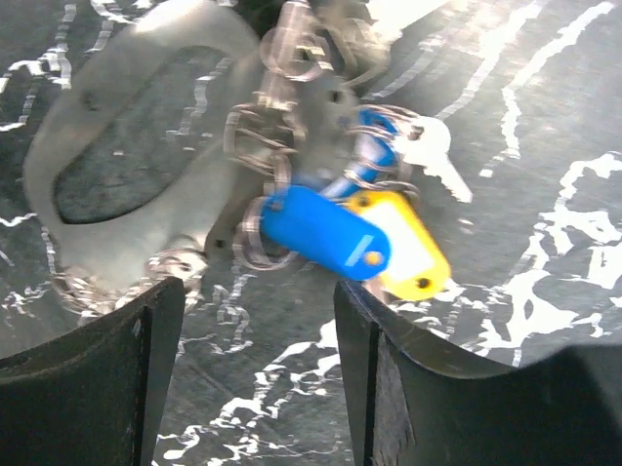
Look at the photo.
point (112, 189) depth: 0.164 m.
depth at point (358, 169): 0.145 m.
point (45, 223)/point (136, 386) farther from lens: Point (45, 223).
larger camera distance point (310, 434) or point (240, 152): Point (310, 434).
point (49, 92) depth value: 0.149 m.
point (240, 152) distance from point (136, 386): 0.086 m.
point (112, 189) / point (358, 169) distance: 0.097 m.
